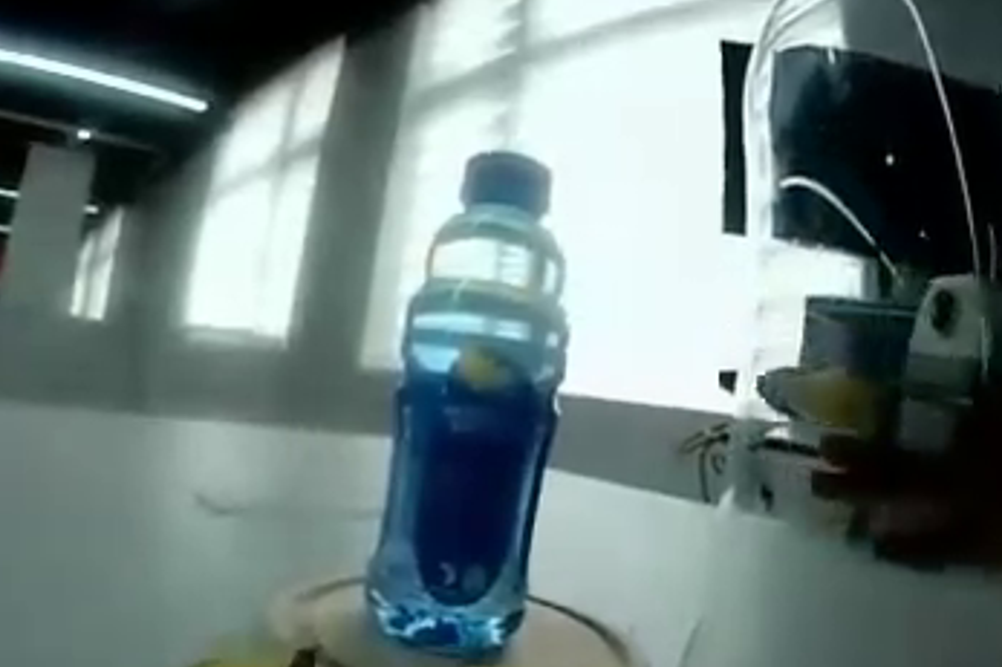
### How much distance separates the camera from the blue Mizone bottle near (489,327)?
22.5 centimetres

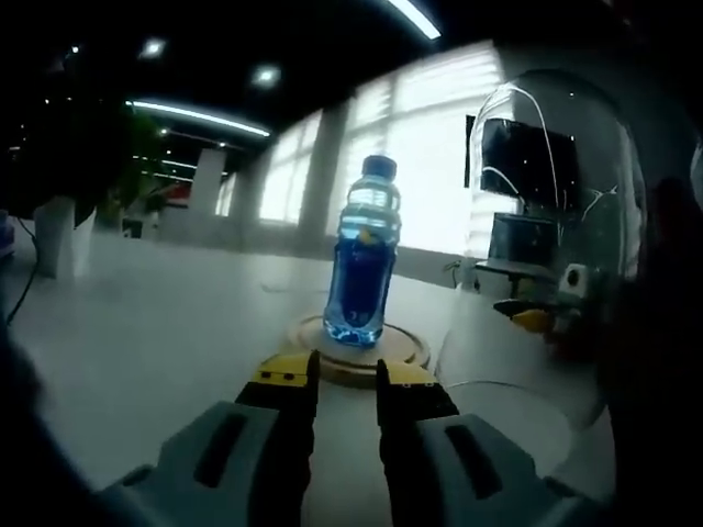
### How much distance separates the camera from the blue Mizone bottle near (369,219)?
22.7 centimetres

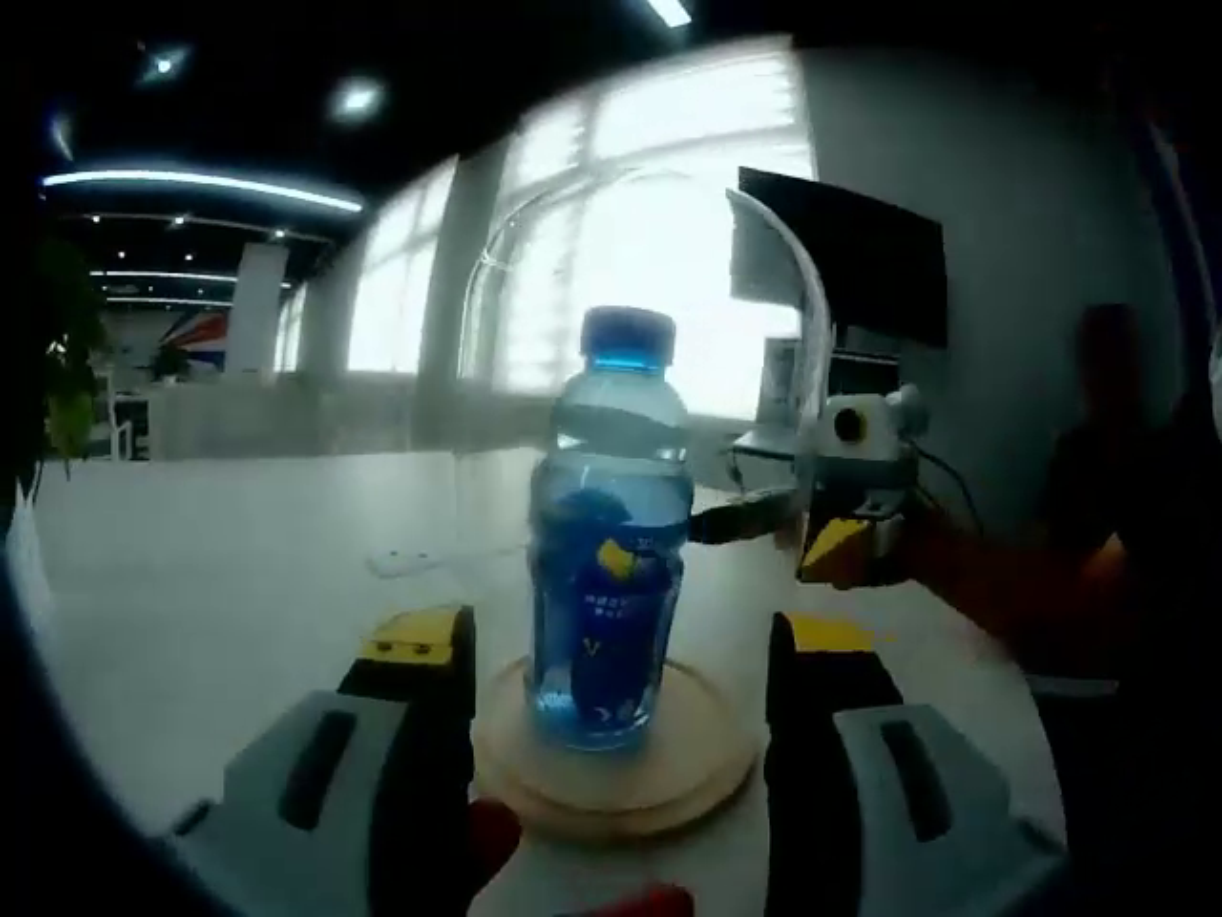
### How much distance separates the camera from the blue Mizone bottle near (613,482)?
13.8 centimetres

